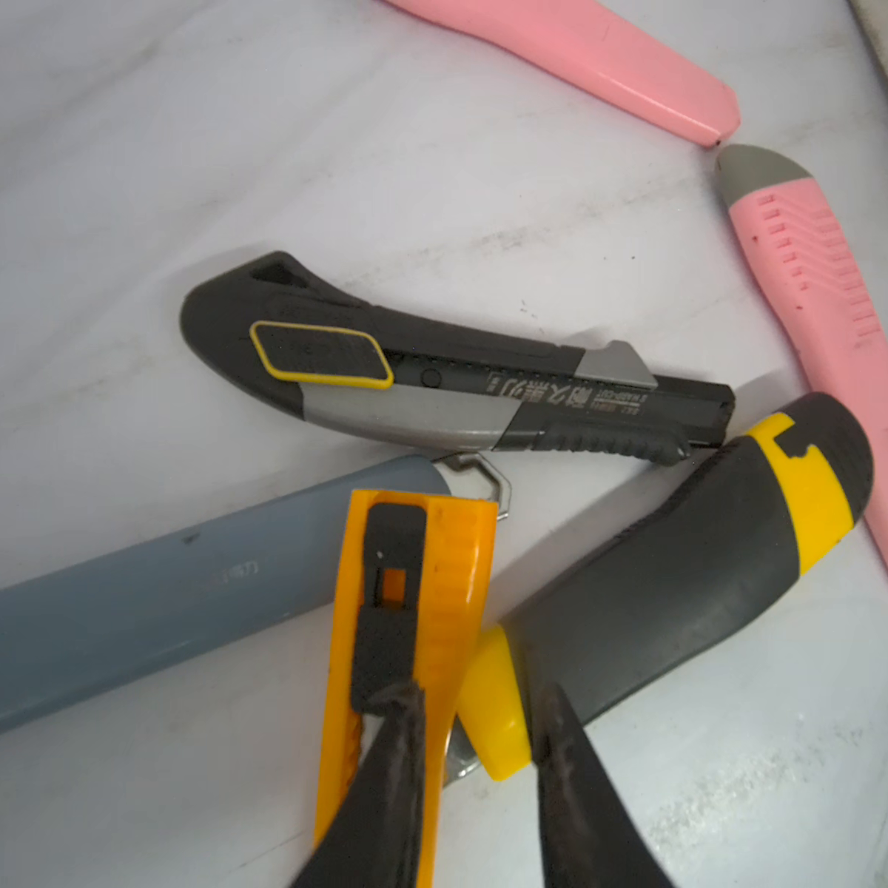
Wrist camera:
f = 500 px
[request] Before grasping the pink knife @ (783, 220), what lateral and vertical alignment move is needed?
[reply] Right: 4.0 inches, up: 2.8 inches
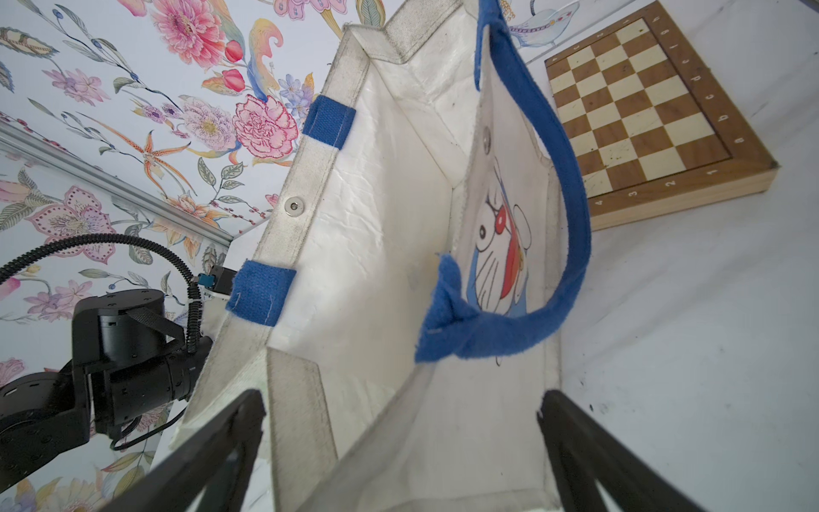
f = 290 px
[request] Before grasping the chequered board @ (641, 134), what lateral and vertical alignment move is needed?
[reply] Right: 9.0 inches, up: 2.2 inches
